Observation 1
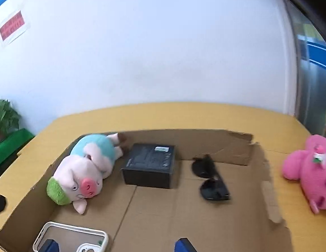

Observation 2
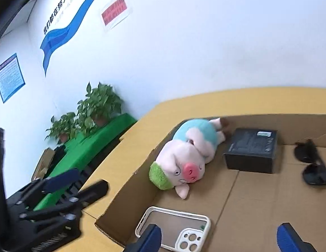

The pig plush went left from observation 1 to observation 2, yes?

No.

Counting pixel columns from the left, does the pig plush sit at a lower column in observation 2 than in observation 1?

No.

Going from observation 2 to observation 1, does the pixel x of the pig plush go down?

Yes.

